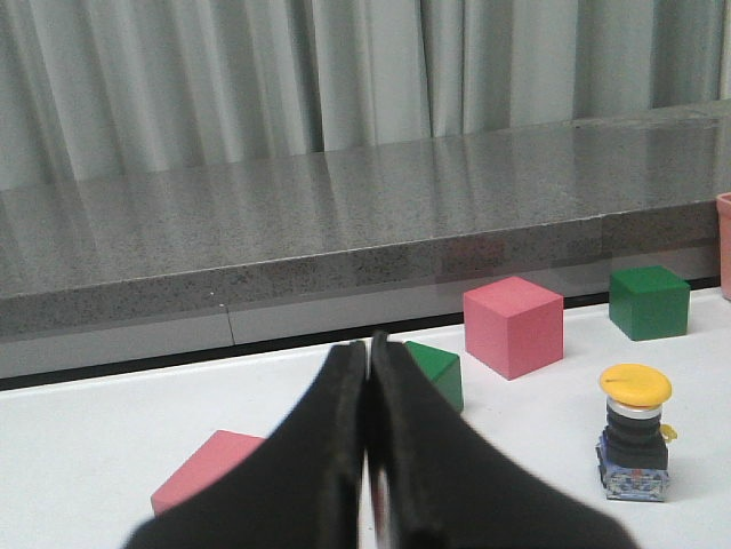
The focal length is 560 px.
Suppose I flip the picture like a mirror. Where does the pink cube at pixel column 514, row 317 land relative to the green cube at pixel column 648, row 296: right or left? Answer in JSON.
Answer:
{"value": "right"}
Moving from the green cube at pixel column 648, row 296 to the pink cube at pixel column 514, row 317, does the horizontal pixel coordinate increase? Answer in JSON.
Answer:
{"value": "no"}
